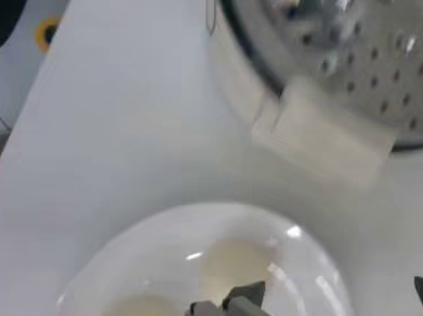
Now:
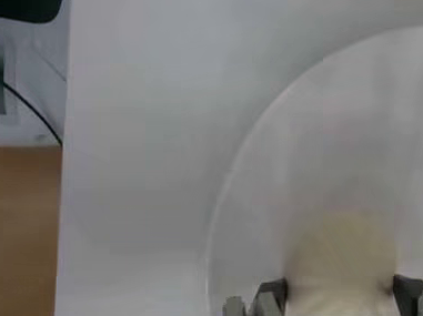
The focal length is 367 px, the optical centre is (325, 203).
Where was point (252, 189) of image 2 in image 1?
[98, 275]
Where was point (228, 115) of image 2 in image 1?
[98, 223]
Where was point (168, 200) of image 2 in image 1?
[38, 269]
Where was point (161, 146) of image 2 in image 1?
[45, 234]
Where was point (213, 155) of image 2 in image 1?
[80, 246]
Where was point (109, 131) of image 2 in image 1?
[10, 218]
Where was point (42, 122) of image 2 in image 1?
out of view
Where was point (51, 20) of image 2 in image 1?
out of view
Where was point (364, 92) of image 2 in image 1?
[189, 230]
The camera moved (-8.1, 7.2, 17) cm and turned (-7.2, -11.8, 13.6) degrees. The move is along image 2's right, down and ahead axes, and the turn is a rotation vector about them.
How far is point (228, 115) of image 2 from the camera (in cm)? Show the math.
Same point in image 1: (98, 223)
Lens distortion: small
Corrected for the turn = (98, 223) rotated by (7.2, 11.8, -13.6) degrees = (197, 217)
Shift in y = 217 - 115 = 102 px
Pixels from centre = 217 - 203 = 14 px
Depth = (focal length * move down - pixels from centre * move ahead) / shift = (367 * 7.2 - 14 * 17) / 102 = (2642.4 - 238) / 102 = 2404.4 / 102 = 23.6 cm
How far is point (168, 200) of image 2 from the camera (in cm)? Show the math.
Same point in image 1: (38, 269)
Lens distortion: too large to triangulate
Estimated depth ~ 22.8 cm
